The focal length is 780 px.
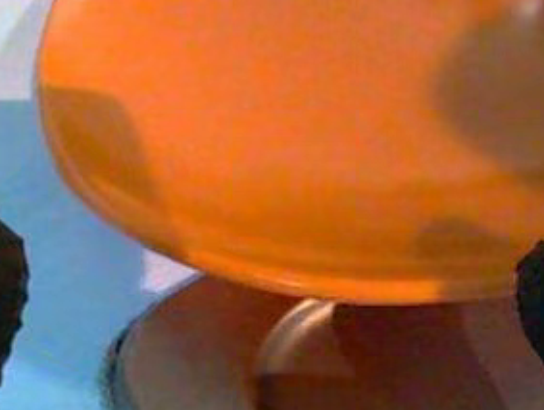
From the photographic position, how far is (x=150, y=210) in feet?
0.51

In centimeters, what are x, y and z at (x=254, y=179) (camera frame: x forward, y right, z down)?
(16.7, -0.4, -0.6)

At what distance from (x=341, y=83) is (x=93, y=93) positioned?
6.2 centimetres

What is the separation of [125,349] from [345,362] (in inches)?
1.69

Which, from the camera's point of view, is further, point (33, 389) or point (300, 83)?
point (300, 83)

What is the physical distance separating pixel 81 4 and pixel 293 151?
8.6cm

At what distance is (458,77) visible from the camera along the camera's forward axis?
0.18 metres

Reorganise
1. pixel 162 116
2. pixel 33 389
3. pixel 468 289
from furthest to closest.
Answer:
1. pixel 162 116
2. pixel 33 389
3. pixel 468 289

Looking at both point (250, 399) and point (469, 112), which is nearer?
point (250, 399)

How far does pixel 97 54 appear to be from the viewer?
203 millimetres

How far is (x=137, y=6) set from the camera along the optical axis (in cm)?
21.8

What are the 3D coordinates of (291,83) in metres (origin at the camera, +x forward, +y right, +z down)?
(0.190, 0.005, -0.030)

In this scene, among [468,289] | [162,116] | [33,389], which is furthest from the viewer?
[162,116]

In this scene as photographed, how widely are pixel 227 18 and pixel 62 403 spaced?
0.12m

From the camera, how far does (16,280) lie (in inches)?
3.73

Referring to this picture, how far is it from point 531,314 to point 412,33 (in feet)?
0.37

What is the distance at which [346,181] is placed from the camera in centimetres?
16.3

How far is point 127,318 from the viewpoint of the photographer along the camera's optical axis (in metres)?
0.16

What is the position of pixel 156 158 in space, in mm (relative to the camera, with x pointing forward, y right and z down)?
(174, -26, -11)

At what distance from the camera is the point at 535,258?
0.330 feet

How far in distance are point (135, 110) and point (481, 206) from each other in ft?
0.28

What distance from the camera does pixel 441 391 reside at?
0.436 feet

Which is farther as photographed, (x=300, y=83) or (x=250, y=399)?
(x=300, y=83)
